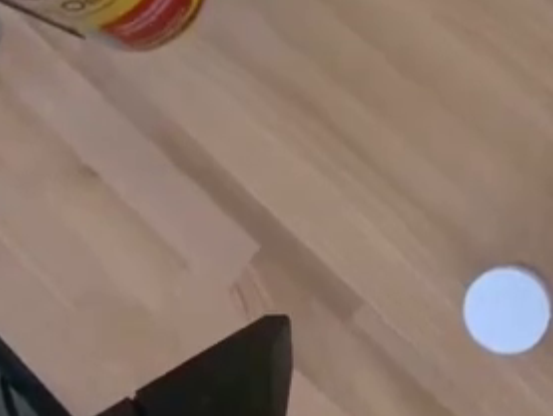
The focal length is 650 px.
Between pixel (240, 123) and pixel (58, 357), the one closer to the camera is pixel (240, 123).
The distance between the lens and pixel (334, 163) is 390 mm.
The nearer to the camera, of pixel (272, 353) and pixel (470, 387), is pixel (272, 353).
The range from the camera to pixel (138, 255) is 496 mm.
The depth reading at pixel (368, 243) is 378 mm.
